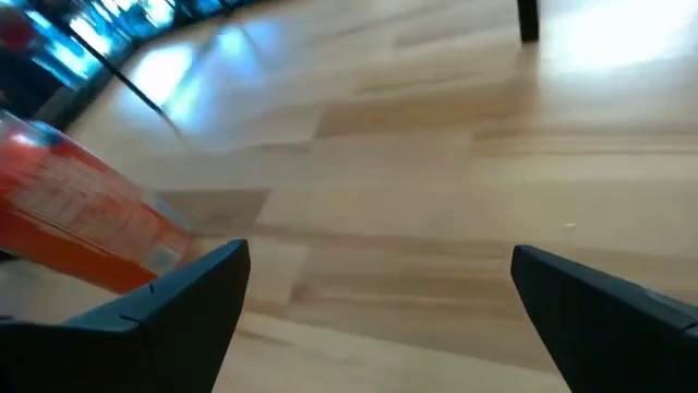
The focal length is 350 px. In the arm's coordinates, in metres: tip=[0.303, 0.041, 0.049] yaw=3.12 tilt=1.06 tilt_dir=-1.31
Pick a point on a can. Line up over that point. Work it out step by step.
Can: at (76, 224)
Where the gripper would land: (445, 317)
Error right in the picture ~ -0.165 m
Error up in the picture ~ 0.046 m
Picture right, in the arm's axes = (cos(yaw), sin(yaw)) = (cos(3.12), sin(3.12)) = (-1.000, 0.022)
Picture up, in the arm's axes = (-sin(yaw), cos(yaw)) = (-0.022, -1.000)
Move = error right * picture right + error up * picture up = -0.165 * (-1.000, 0.022) + 0.046 * (-0.022, -1.000) = (0.164, -0.050) m
New position = tip + move = (0.303, 0.041) + (0.164, -0.050) = (0.467, -0.009) m
Length of the move = sqrt(0.164**2 + (-0.050)**2) = 0.171 m
Lined up before the move (within 0.02 m)? 0.171 >= 0.02, so no
